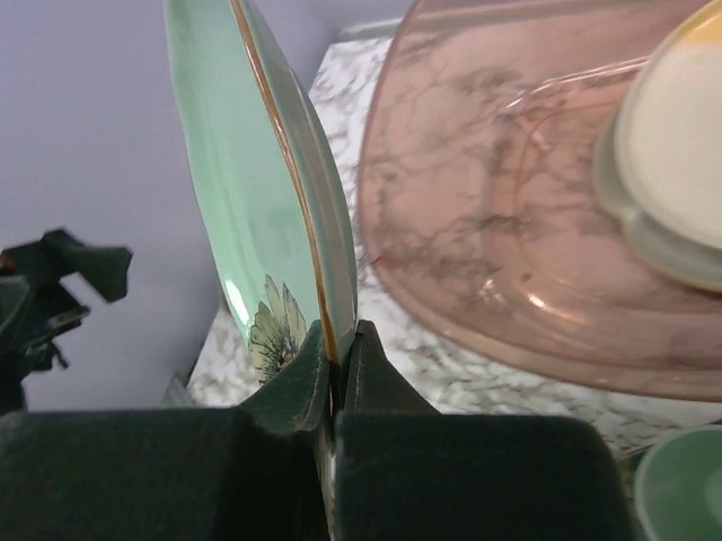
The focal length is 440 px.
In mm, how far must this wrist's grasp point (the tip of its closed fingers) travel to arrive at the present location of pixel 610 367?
299

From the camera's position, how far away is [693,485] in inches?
11.08

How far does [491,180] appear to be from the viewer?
0.48 m

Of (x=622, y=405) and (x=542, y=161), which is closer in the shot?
(x=622, y=405)

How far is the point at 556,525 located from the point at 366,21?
0.84 m

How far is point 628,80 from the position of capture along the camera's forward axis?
410 millimetres

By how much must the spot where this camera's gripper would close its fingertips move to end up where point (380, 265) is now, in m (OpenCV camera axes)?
(0.028, -0.029, 0.420)

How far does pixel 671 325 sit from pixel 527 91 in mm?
287

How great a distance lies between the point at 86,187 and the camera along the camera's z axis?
27.07 inches

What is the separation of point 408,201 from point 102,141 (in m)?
0.49

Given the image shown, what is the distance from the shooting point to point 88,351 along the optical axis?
77.4cm

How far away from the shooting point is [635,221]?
0.34 meters

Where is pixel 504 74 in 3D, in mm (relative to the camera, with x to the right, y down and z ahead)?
(164, -231, 512)

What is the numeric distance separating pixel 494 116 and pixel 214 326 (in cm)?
60.5

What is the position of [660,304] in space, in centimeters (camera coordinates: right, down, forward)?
(23.3, 2.5, 34.4)

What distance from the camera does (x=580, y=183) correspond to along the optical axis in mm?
415

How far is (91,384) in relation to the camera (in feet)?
2.62

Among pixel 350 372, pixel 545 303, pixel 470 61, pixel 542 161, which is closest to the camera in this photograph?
pixel 350 372

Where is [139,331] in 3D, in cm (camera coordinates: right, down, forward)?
(-41.6, 10.9, 81.5)

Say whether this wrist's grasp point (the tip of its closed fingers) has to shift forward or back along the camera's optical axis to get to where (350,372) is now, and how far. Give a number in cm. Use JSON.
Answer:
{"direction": "back", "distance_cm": 5.1}

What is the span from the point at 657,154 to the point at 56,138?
0.75m

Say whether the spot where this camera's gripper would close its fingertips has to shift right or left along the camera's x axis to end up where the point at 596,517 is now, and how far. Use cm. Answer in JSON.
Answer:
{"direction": "right", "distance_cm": 2.2}

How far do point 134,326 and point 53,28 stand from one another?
479 millimetres

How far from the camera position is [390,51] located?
2.215 ft

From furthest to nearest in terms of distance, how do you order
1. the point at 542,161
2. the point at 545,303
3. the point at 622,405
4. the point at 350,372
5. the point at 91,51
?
the point at 91,51 > the point at 542,161 > the point at 545,303 > the point at 622,405 > the point at 350,372

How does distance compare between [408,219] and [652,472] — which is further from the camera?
[408,219]

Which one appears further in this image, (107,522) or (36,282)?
(36,282)
